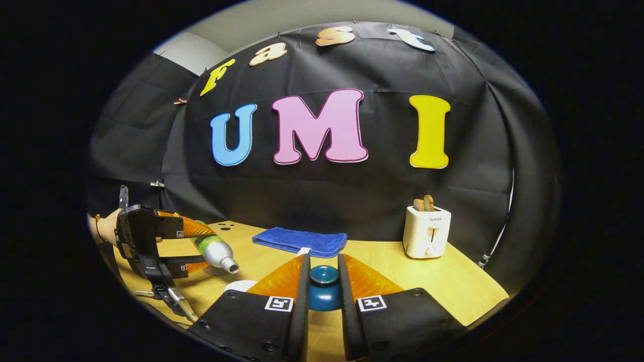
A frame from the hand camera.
Now find how far the teacup lid at pixel 323,287 is from the point at 252,167. Answer in millimeters. Just the number. Answer: 704
From where this photo was taken, how far away is the blue cloth at pixel 301,240? Answer in millimeters. Just the number. Answer: 586
Compare the depth of the toaster at pixel 427,232 and the teacup lid at pixel 323,287; which is closer to the camera? Answer: teacup lid
